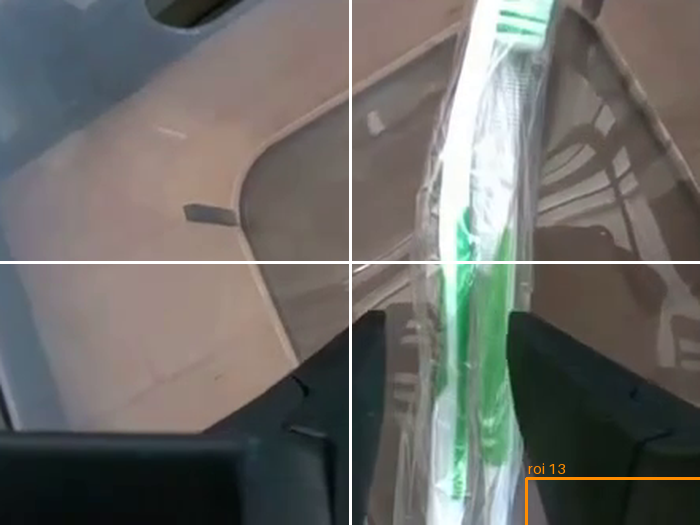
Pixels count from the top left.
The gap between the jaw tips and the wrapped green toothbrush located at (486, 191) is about 3.2 cm.
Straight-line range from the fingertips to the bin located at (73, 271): 14.6 cm.
